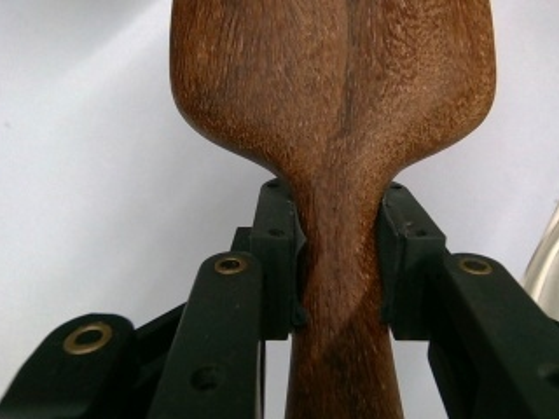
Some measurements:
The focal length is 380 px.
the brush at [332, 96] observed depth	9 centimetres
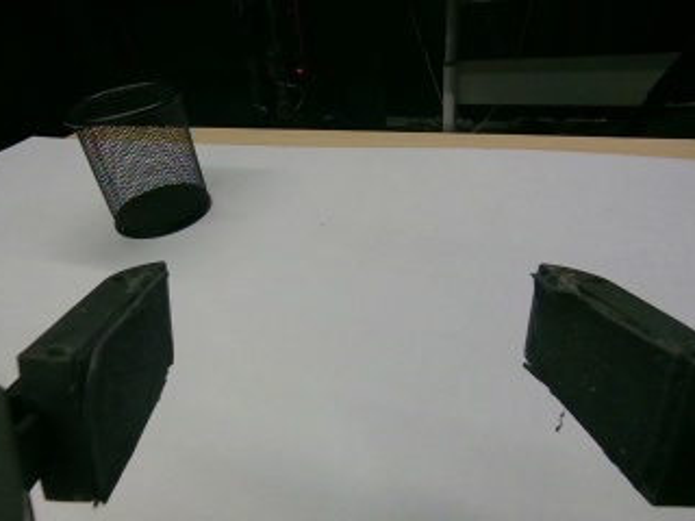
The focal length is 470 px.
the point at [153, 346] observed depth	8 centimetres
